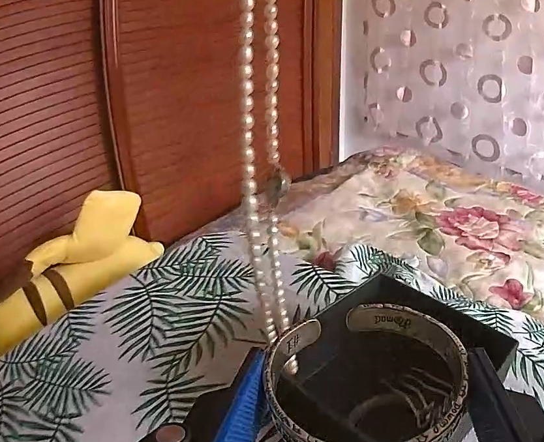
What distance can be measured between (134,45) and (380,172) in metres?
0.869

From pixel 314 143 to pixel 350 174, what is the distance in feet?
0.714

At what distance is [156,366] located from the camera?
329 mm

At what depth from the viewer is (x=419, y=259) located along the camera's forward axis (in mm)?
887

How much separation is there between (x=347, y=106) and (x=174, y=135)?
156.3cm

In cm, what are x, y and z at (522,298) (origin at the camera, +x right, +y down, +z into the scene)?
(52.7, 16.2, 72.1)

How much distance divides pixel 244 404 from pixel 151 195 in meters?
0.978

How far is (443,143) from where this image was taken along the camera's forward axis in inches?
78.85

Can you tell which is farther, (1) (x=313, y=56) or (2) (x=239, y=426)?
(1) (x=313, y=56)

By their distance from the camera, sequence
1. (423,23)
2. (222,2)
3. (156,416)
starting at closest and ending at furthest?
1. (156,416)
2. (222,2)
3. (423,23)

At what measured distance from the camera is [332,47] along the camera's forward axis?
212.9cm

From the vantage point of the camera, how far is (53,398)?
0.986 ft

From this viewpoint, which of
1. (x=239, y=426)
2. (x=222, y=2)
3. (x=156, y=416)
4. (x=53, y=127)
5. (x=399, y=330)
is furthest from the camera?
(x=222, y=2)

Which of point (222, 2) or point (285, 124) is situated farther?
point (285, 124)

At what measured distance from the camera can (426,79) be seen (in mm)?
1935

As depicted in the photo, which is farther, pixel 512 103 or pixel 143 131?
pixel 512 103

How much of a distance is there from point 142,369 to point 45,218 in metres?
0.676

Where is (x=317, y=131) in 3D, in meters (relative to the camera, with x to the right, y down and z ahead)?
(0.157, -0.328, 1.439)

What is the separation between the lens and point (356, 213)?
1078 millimetres

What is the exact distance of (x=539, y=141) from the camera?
1.617 metres

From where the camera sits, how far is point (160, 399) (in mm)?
295

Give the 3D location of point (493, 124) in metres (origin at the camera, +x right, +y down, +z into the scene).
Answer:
(1.083, -0.516, 1.761)

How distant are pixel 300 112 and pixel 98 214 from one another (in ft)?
2.911
